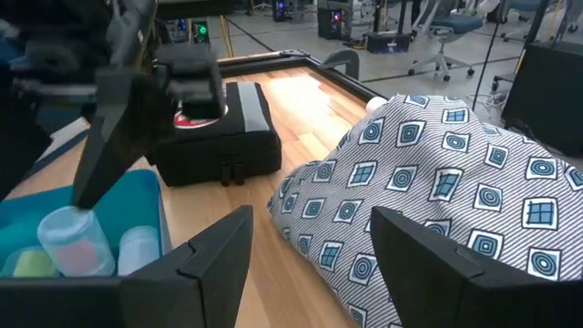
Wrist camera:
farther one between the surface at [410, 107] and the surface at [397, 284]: the surface at [410, 107]
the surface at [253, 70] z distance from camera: 684 millimetres
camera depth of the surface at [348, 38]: 4472 millimetres
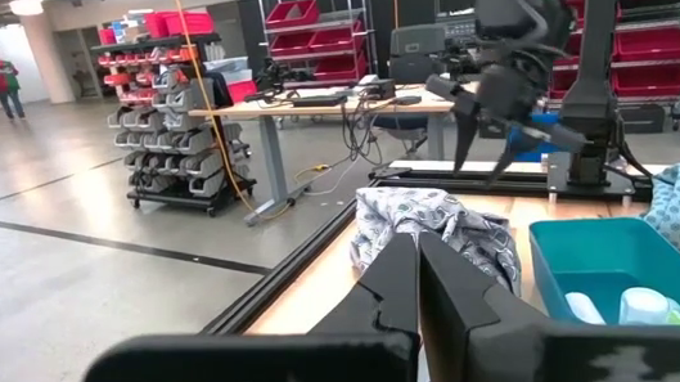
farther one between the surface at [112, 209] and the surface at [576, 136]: the surface at [112, 209]
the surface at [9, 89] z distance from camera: 5744 millimetres
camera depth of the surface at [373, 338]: 37 millimetres
